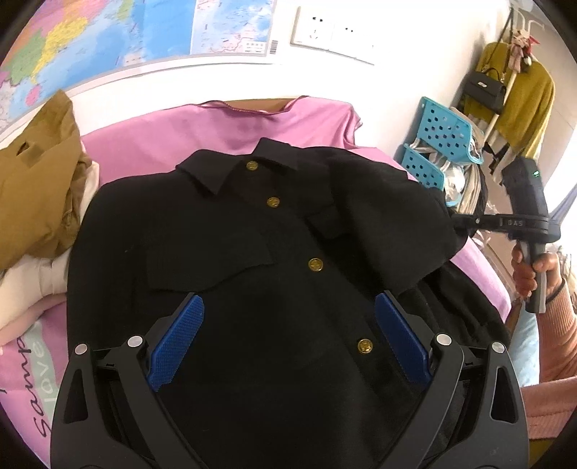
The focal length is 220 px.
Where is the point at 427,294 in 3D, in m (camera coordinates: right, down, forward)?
(0.144, 0.062, 0.193)

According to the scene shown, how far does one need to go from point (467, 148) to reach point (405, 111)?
0.807 ft

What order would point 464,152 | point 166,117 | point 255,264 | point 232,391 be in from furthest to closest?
point 464,152, point 166,117, point 255,264, point 232,391

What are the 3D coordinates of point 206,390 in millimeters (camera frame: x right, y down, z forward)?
(-56, 106, 116)

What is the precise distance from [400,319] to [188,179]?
254 mm

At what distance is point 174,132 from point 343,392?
39.0 centimetres

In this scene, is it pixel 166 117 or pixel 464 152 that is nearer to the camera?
pixel 166 117

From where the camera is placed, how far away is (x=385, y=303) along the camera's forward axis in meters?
0.099

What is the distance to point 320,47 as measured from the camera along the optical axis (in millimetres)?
308

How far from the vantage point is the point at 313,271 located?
0.644ft

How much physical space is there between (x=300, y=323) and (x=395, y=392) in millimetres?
101

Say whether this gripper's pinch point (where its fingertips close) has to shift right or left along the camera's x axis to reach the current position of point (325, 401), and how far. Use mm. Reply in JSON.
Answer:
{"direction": "right", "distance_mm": 26}

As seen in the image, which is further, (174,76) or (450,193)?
(450,193)

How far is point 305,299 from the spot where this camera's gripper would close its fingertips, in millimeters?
53

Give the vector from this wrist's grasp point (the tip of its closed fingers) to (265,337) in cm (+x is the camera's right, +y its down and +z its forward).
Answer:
(-1.7, 4.1, 2.1)

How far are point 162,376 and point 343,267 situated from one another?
6.89 inches

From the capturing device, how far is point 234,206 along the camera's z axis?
228 millimetres

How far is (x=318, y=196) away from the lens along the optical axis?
0.832 feet

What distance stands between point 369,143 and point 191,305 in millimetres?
665

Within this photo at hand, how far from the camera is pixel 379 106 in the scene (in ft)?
1.656

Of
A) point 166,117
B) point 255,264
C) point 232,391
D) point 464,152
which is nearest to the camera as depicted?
point 232,391

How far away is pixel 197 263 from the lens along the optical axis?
18.1 cm

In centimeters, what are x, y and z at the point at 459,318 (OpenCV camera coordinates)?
(18.9, 9.3, 18.0)

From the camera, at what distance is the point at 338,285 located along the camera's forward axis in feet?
0.626

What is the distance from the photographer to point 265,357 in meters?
0.141

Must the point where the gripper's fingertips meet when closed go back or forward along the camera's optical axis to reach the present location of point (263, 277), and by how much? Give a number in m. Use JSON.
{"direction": "forward", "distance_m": 0.054}

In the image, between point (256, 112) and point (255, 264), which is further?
point (256, 112)
